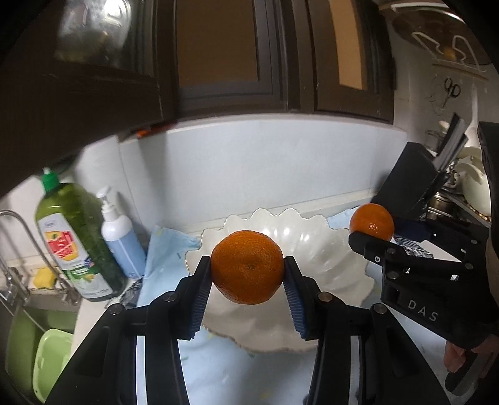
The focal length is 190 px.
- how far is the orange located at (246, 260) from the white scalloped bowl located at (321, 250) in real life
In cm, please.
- 27.1cm
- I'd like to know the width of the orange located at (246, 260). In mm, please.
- 41mm
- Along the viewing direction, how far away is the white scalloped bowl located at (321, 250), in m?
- 0.329m
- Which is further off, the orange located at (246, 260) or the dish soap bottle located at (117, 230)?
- the dish soap bottle
